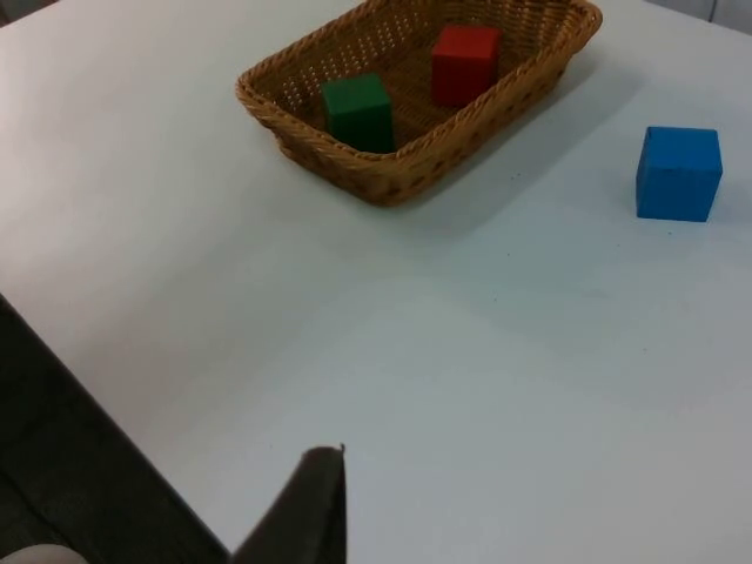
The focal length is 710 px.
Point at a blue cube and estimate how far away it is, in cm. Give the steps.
Pixel: (680, 173)
Endpoints: (676, 219), (681, 127)
Apparent size = √((681 - 676)² + (219 - 127)²) = 92 px
Real size ≈ 6.8 cm
Distance from the camera = focal length × real size / apparent size = 710 × 6.8 / 92 = 52.5 cm
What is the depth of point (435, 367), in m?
0.476
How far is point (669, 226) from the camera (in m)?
0.541
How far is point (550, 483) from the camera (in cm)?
41.6
